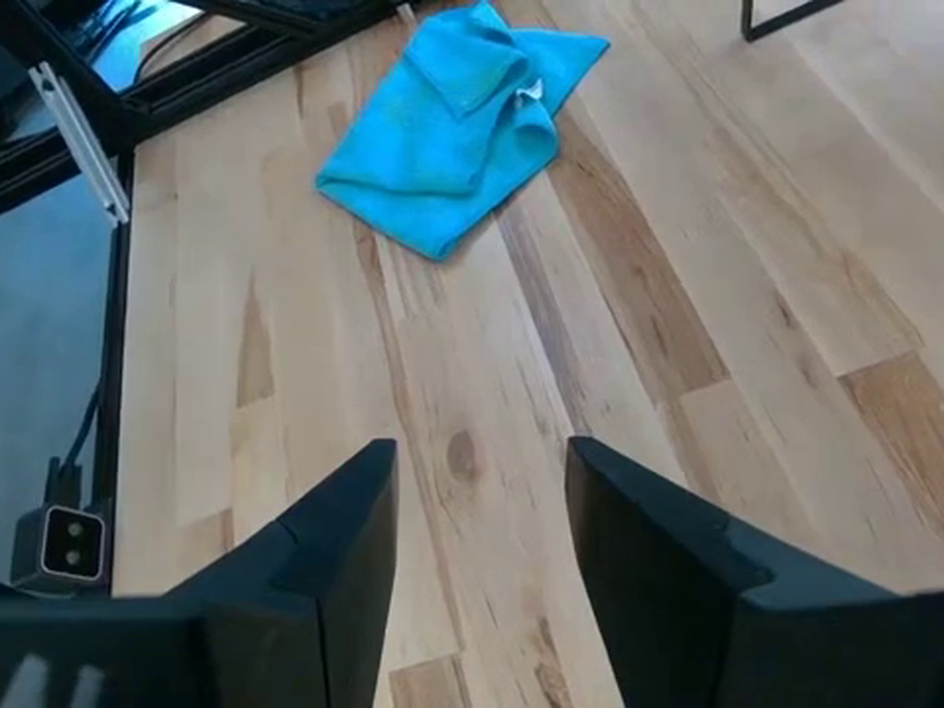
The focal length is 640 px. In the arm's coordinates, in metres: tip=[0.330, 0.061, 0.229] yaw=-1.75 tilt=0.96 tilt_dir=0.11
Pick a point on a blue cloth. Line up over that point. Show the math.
Blue cloth: pixel (449, 140)
Going straight down, the gripper lands at: (641, 641)
Offset right in the picture ~ -0.082 m
Offset up in the picture ~ 0.351 m
Picture right, in the arm's axes = (cos(yaw), sin(yaw)) = (cos(-1.75), sin(-1.75)) = (-0.178, -0.984)
Picture up, in the arm's axes = (-sin(yaw), cos(yaw)) = (0.984, -0.178)
Move = offset right * picture right + offset up * picture up = -0.082 * (-0.178, -0.984) + 0.351 * (0.984, -0.178) = (0.360, 0.018) m
Goal = tip + move = (0.330, 0.061) + (0.360, 0.018) = (0.690, 0.079) m
Distance to move = sqrt(0.360**2 + 0.018**2) = 0.360 m
Lined up before the move (within 0.02 m)? 0.360 >= 0.02, so no
